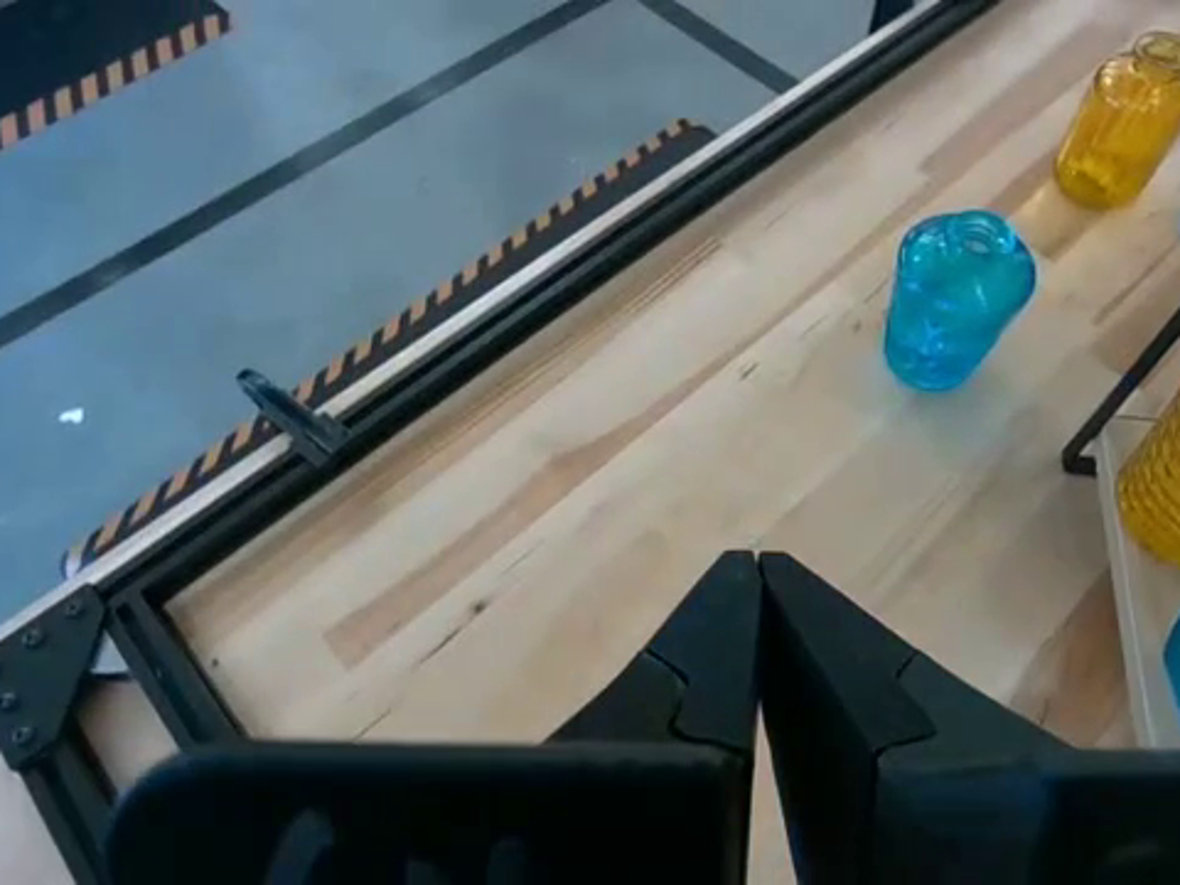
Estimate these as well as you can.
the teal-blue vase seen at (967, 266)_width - 6.1 centimeters
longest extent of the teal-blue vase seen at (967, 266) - 9.5 centimeters
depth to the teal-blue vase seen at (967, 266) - 38.8 centimeters
